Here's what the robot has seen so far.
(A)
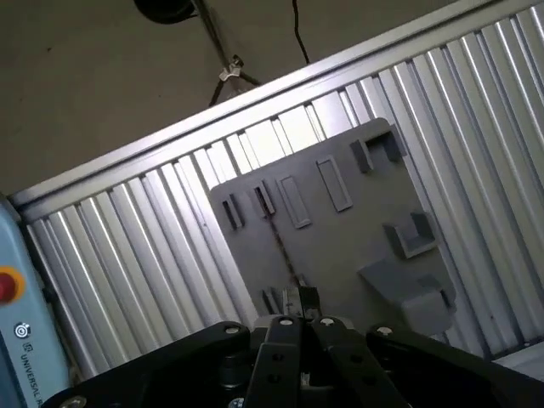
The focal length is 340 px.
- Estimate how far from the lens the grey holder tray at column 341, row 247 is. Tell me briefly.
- Somewhere near 36.1 centimetres.
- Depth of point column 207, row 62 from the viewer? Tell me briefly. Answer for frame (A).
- Roughly 109.1 centimetres.
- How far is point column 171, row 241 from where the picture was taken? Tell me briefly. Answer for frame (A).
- Maybe 37.2 centimetres.
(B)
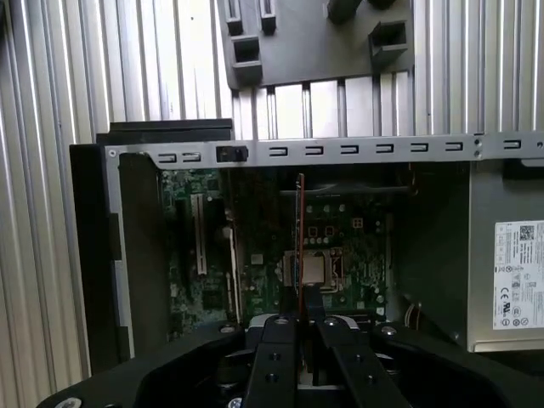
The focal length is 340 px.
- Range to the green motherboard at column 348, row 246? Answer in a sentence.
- That's 37.7 centimetres.
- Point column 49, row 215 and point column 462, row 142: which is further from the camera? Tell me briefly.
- Point column 49, row 215.
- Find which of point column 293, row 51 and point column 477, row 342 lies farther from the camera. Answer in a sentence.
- The farther one is point column 293, row 51.
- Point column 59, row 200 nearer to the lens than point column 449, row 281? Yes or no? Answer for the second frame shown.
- No
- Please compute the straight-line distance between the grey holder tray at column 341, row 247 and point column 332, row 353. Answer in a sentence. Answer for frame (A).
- It comes to 27.3 centimetres.
